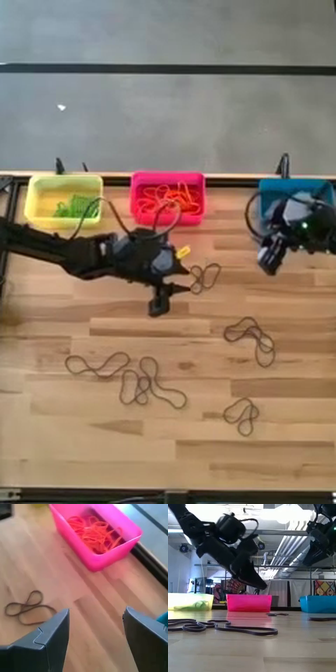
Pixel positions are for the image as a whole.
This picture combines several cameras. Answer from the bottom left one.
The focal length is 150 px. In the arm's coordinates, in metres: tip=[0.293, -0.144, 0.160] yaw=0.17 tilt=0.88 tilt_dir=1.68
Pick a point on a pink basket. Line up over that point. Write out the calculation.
Pink basket: pixel (95, 532)
Going straight down, the gripper lands at: (84, 648)
Gap right in the image ≈ 0.024 m
Gap up in the image ≈ 0.245 m
Image right, in the arm's axes = (cos(yaw), sin(yaw)) = (cos(0.17), sin(0.17)) = (0.986, 0.169)
Image up, in the arm's axes = (-sin(yaw), cos(yaw)) = (-0.169, 0.986)
Move = gap right × image right + gap up × image up = 0.024 × (0.986, 0.169) + 0.245 × (-0.169, 0.986) = (-0.018, 0.246) m
Target = tip + move = (0.293, -0.144) + (-0.018, 0.246) = (0.275, 0.102) m
Distance to move = √((-0.018)² + 0.246²) = 0.247 m
Lined up before the move (within 0.02 m)? 0.247 ≥ 0.02, so no
